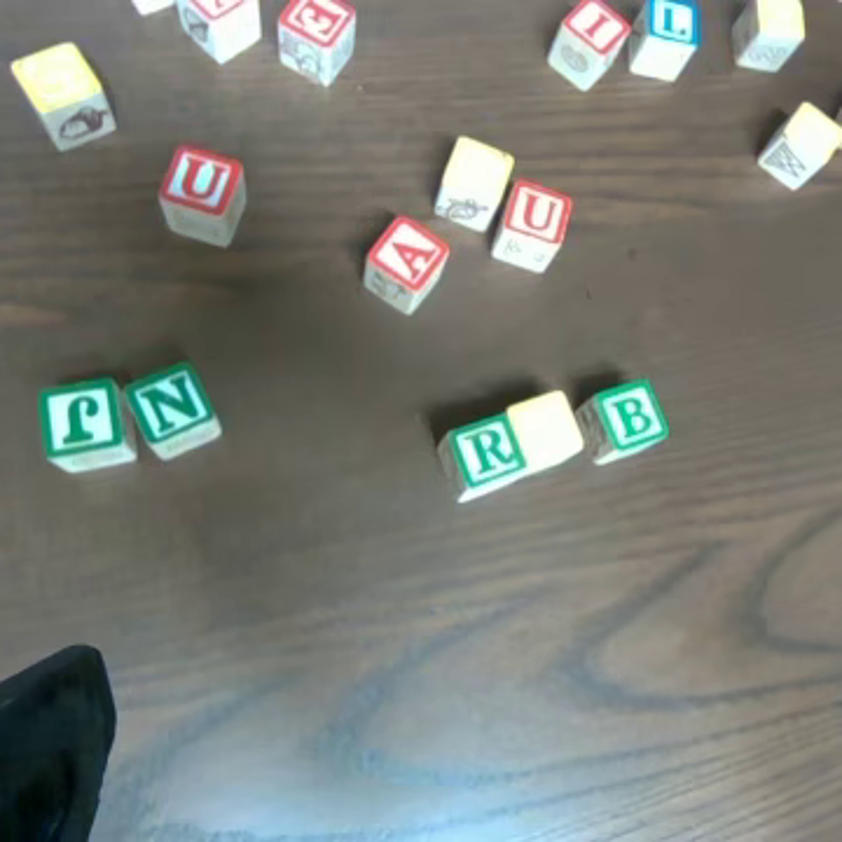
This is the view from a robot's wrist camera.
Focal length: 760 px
Query: If a scanner bar swept this photo starting at its right side, which would it pass over sooner, the red-faced cube at pixel (204,176) or the yellow block at pixel (54,73)?
Result: the red-faced cube
Query: If the gripper must move toward the yellow block at pixel (54,73), should it shift right or left in this view?
Result: left
Query: Sweeping upward from the bottom border of the picture, would the red-faced cube at pixel (204,176) be reached after the green cube at pixel (169,398)?
Result: yes
Query: Does hugging the left side of the frame give more or less clearance from the green cube at pixel (169,398) than hugging the right side?
Result: less
Query: After turning this image 90 degrees to the right, is the red-faced cube at pixel (204,176) in the top or bottom half?
Result: top
